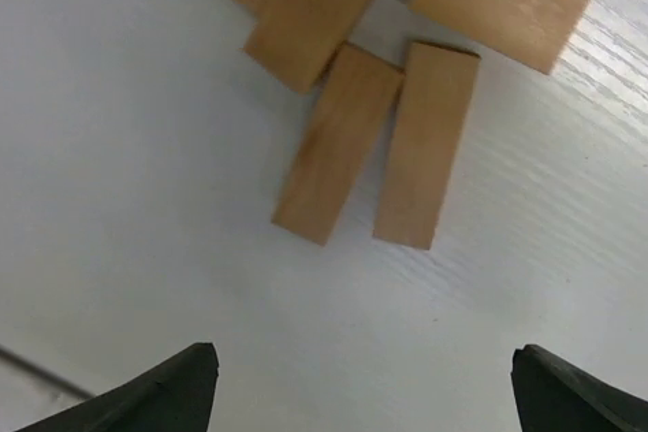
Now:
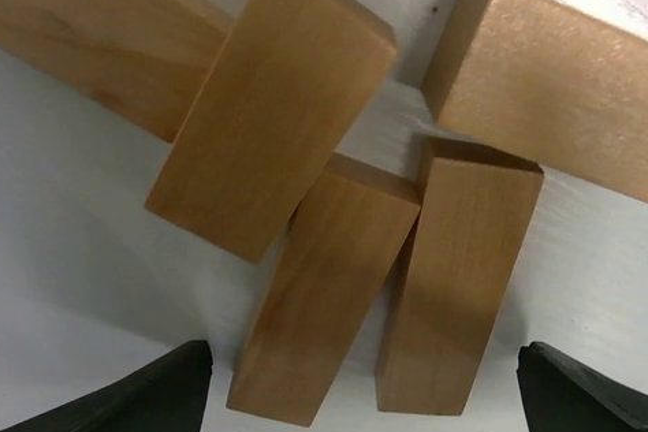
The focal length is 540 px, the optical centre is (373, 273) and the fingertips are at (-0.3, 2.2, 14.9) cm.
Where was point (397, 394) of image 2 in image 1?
[386, 221]
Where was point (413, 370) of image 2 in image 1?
[397, 202]
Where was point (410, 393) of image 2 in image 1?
[395, 221]
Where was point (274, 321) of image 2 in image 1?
[308, 155]
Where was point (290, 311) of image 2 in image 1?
[318, 148]
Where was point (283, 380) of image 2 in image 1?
[310, 202]
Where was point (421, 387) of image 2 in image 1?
[403, 217]
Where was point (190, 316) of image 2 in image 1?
[259, 138]
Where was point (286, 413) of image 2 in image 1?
[310, 231]
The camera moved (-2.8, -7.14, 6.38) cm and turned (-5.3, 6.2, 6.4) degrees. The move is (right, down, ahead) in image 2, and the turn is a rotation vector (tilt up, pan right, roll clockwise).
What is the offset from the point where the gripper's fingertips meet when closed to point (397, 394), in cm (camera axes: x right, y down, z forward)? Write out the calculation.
Match in image 1: (386, 221)
Lens distortion: small
With the camera's turn undone = (386, 221) rotated by (5.3, -6.2, -6.4) degrees = (318, 172)
Shift in y = 172 - 394 = -222 px
Pixels from centre = 172 - 273 = -101 px
Depth = (focal length * move down - pixels from centre * move ahead) / shift = (540 * (-7.14) - (-101) * 6.38) / (-222) = (-3855.6 - (-644.38)) / (-222) = -3211.22 / (-222) = 14.5 cm
Right of the camera = (x - centre x) * depth / focal length = (397 - 373) * 14.5 / 540 = 0.6 cm
Down from the camera = (y - centre y) * depth / focal length = (394 - 273) * 14.5 / 540 = 3.2 cm
From the fingertips = (right, down, depth) - fingertips = (0.6, 3.2, 14.5) - (-0.3, 2.2, 14.9) = (0.9, 1.0, -0.4) cm
Is that point where the fingertips would close? yes
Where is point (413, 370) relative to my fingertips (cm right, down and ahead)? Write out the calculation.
Match in image 1: (397, 202)
Lens distortion: small
With the camera's turn undone = (397, 202) rotated by (5.3, -6.2, -6.4) degrees = (327, 151)
Shift in y = 151 - 370 = -219 px
Pixels from centre = 151 - 273 = -122 px
Depth = (focal length * move down - pixels from centre * move ahead) / shift = (540 * (-7.14) - (-122) * 6.38) / (-219) = (-3855.6 - (-778.36)) / (-219) = -3077.24 / (-219) = 14.1 cm
Right of the camera = (x - centre x) * depth / focal length = (413 - 373) * 14.1 / 540 = 1.0 cm
Down from the camera = (y - centre y) * depth / focal length = (370 - 273) * 14.1 / 540 = 2.5 cm
From the fingertips = (right, down, depth) - fingertips = (1.0, 2.5, 14.1) - (-0.3, 2.2, 14.9) = (1.3, 0.3, -0.8) cm
Is that point where the fingertips would close? yes
